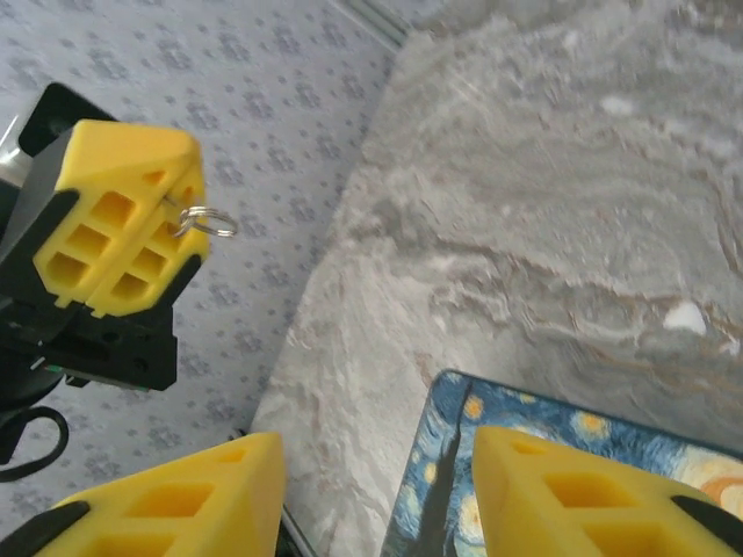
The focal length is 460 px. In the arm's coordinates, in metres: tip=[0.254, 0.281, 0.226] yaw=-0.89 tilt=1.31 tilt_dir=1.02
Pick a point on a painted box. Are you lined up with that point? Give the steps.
Painted box: pixel (440, 476)
Going straight down, the gripper lands: right of the picture
Error right in the picture ≈ -0.113 m
Error up in the picture ≈ 0.044 m
Picture right, in the arm's axes = (cos(yaw), sin(yaw)) = (cos(-0.89), sin(-0.89)) = (0.629, -0.777)
Picture up, in the arm's axes = (-sin(yaw), cos(yaw)) = (0.777, 0.629)
Move = error right * picture right + error up * picture up = -0.113 * (0.629, -0.777) + 0.044 * (0.777, 0.629) = (-0.037, 0.115) m
Goal = tip + move = (0.254, 0.281) + (-0.037, 0.115) = (0.217, 0.396) m
Length of the move = sqrt((-0.037)^2 + 0.115^2) = 0.121 m
Lined up (within 0.02 m)? 0.121 >= 0.02, so no
